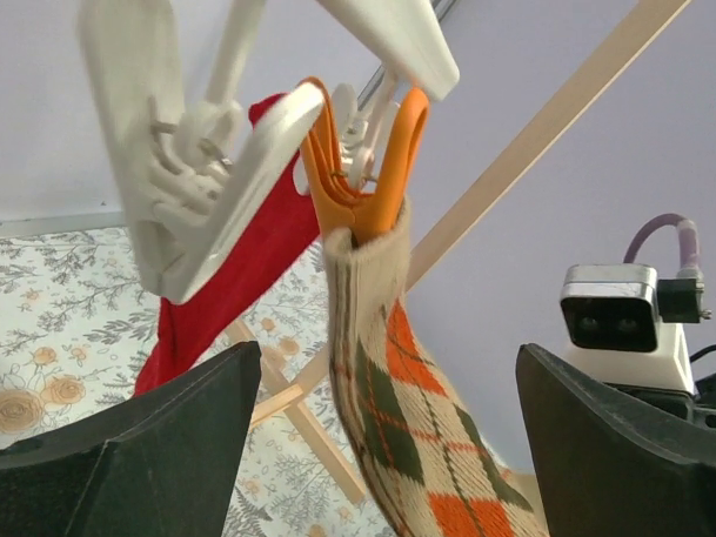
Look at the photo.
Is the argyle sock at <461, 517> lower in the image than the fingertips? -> Yes.
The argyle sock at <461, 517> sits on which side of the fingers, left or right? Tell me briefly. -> Right, I think.
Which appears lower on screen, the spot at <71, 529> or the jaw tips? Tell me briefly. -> In the photo, the spot at <71, 529> appears lower than the jaw tips.
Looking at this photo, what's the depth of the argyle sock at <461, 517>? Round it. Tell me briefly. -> Roughly 6 inches.
